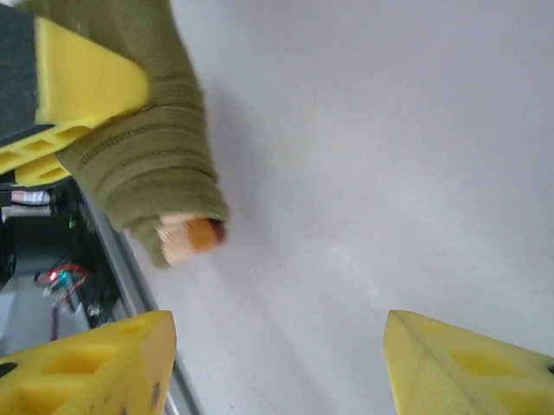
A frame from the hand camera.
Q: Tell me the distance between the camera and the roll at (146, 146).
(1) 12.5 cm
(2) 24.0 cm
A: 1
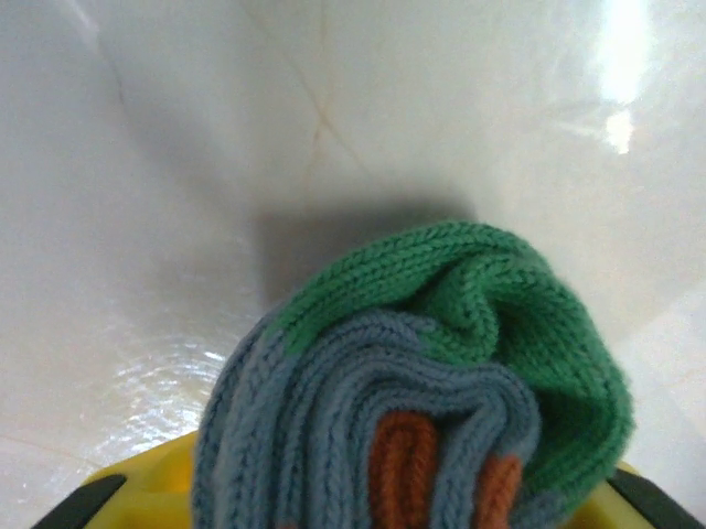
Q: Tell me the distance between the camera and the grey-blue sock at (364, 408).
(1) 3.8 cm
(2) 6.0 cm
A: 2
